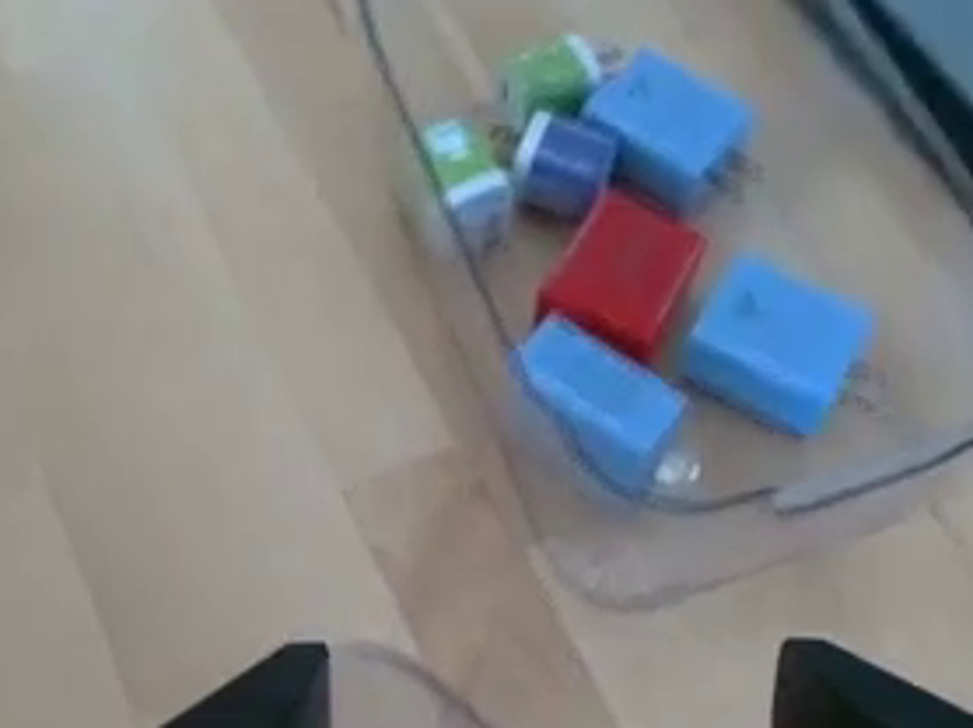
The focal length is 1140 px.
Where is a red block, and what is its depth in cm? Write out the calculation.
Position in the image: (624, 271)
Edge pixels: (569, 251), (680, 303)
Apparent size = √((680 - 569)² + (303 - 251)²) = 123 px
True size ≈ 4.5 cm
Depth = focal length · true size / apparent size = 1140 · 4.5 / 123 = 41.7 cm
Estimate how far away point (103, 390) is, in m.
0.42
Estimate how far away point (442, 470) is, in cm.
40.9
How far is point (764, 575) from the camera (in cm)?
39.7
